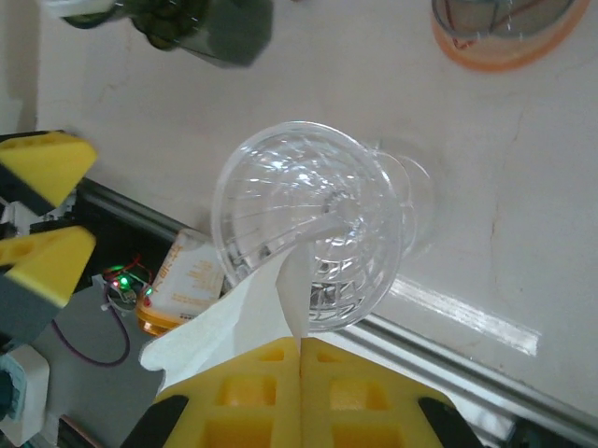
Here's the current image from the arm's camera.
Question: I'd like the distance from the camera to the point at 593,135. A rough figure will do. Tell me briefly.
Answer: Somewhere near 11 in.

Question: Say how far the point at 557,413 is from the point at 515,336. A rough figure will do. Tell me briefly.
Answer: Straight line: 3 in.

Question: What is the depth value of the point at 557,413? A rough figure will do. Tell me briefly.
Answer: Maybe 12 in.

Question: does the point at 515,336 sit further than 5.2 in away from the lens
Yes or no?
Answer: Yes

Question: Could you estimate how much farther the point at 117,400 is from the camera than the point at 168,61? A rough figure will do. Tell me briefly.
Answer: Depth difference is 6 in.

Question: Is it more than 9.3 in from the camera to the point at 419,43? Yes or no?
Answer: Yes

Question: What's the z-distance of the point at 537,329 from the camera? A rough figure will do. Tell me briefly.
Answer: Somewhere near 12 in.

